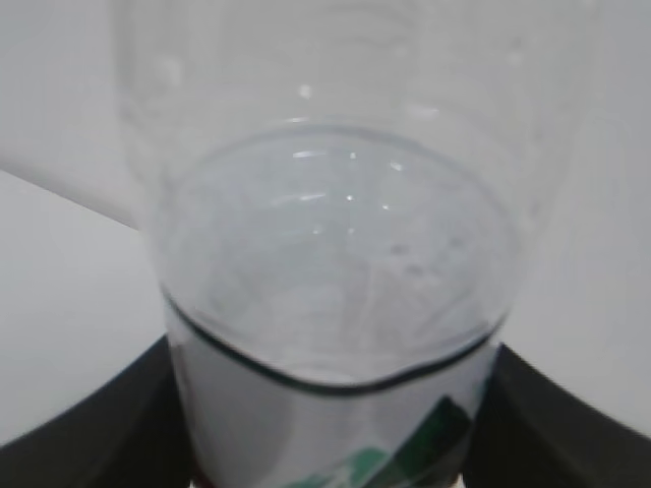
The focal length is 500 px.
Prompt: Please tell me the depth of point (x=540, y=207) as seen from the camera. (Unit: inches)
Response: 13.9 in

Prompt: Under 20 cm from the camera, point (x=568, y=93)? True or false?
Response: false

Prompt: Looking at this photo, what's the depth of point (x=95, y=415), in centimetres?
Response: 7.5 cm

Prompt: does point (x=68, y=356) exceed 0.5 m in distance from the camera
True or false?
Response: false

